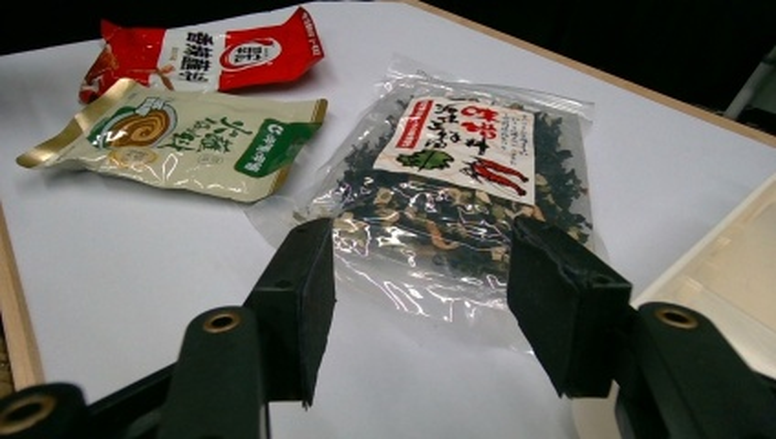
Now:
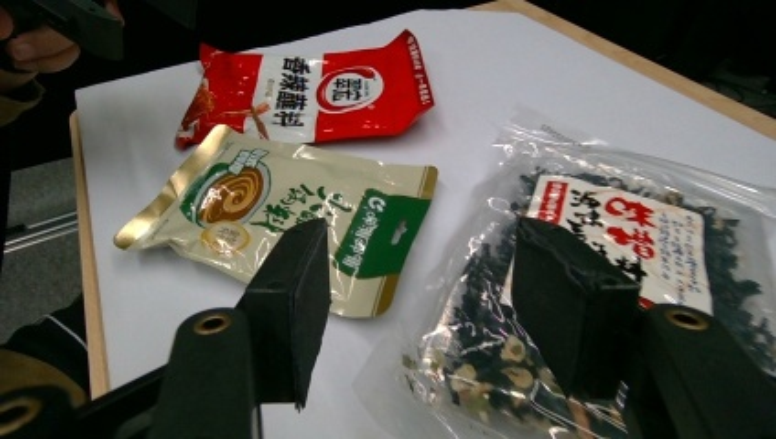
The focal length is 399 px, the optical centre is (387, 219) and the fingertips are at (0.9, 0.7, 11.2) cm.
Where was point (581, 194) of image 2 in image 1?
[443, 106]
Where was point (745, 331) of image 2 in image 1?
[560, 177]
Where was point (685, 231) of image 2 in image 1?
[521, 123]
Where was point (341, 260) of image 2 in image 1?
[243, 166]
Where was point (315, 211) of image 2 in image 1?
[219, 133]
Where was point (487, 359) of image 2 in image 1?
[364, 207]
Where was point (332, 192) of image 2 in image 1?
[233, 120]
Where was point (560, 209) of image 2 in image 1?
[426, 115]
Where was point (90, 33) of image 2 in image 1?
out of view
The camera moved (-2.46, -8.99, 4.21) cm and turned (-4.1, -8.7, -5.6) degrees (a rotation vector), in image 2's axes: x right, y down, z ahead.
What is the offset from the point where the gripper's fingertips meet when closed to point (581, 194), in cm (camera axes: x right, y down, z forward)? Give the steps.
In image 1: (443, 106)
Lens distortion: small
Corrected for the turn = (443, 106) rotated by (4.1, 8.7, 5.6) degrees = (522, 79)
Parallax in y = 79 - 194 = -115 px
Pixels from centre = 79 - 219 = -140 px
Depth = (focal length · move down - pixels from centre · move ahead) / parallax = (399 · (-8.99) - (-140) · 4.21) / (-115) = (-3587.01 - (-589.4)) / (-115) = -2997.61 / (-115) = 26.1 cm
Right of the camera = (x - centre x) · depth / focal length = (581 - 387) · 26.1 / 399 = 12.7 cm
Down from the camera = (y - centre y) · depth / focal length = (194 - 219) · 26.1 / 399 = -1.6 cm
Offset = (right, down, depth) - fingertips = (12.7, -1.6, 26.1) - (0.9, 0.7, 11.2) = (11.8, -2.3, 14.9) cm
Is that point where the fingertips would close? no
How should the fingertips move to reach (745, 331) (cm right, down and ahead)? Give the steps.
In image 1: (560, 177)
Lens distortion: small
Corrected for the turn = (560, 177) rotated by (4.1, 8.7, 5.6) degrees = (645, 165)
Parallax in y = 165 - 331 = -166 px
Pixels from centre = 165 - 219 = -54 px
Depth = (focal length · move down - pixels from centre · move ahead) / parallax = (399 · (-8.99) - (-54) · 4.21) / (-166) = (-3587.01 - (-227.34)) / (-166) = -3359.67 / (-166) = 20.2 cm
Right of the camera ≈ 18.3 cm
Down from the camera ≈ 5.7 cm
Offset = (right, down, depth) - fingertips = (18.3, 5.7, 20.2) - (0.9, 0.7, 11.2) = (17.4, 5.0, 9.0) cm
Is that point where the fingertips would close? no
